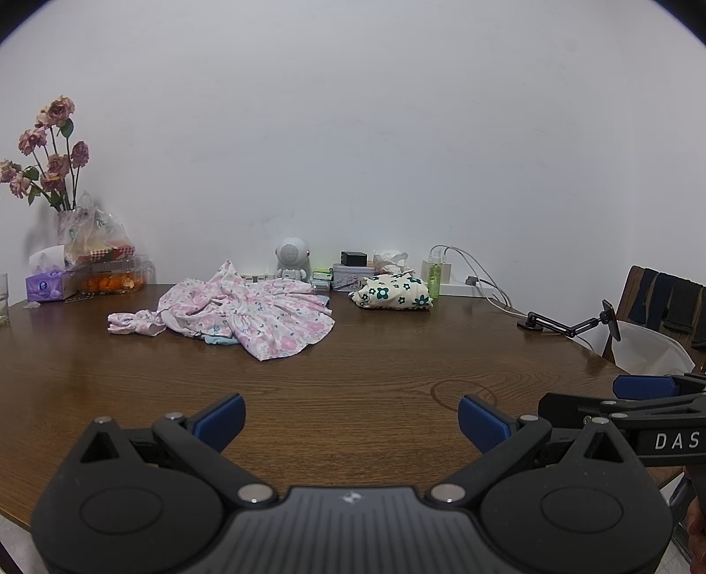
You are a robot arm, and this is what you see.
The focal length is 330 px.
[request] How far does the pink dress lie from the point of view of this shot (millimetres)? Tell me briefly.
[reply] It's 475 millimeters away.
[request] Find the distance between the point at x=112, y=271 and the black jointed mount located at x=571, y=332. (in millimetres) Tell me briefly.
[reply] approx 1101 millimeters
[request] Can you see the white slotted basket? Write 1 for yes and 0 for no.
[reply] 0
